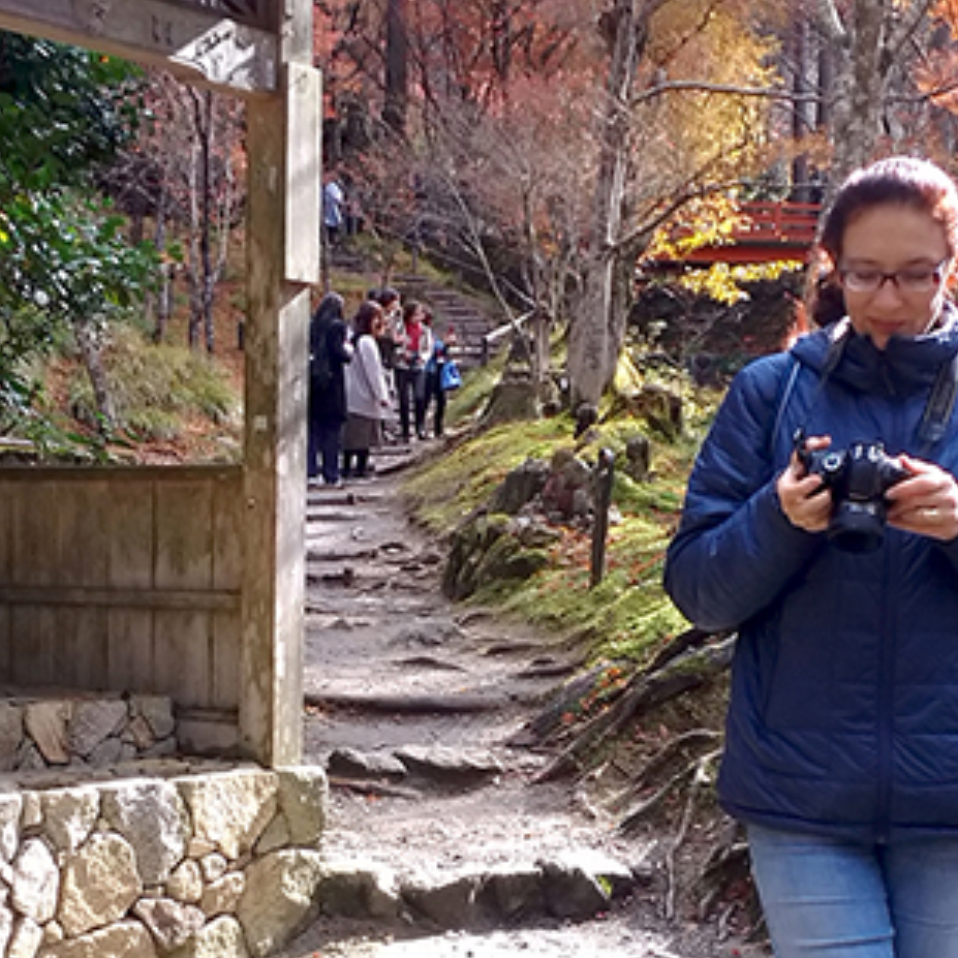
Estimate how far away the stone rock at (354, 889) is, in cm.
662.5
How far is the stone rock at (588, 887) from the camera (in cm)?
669.5
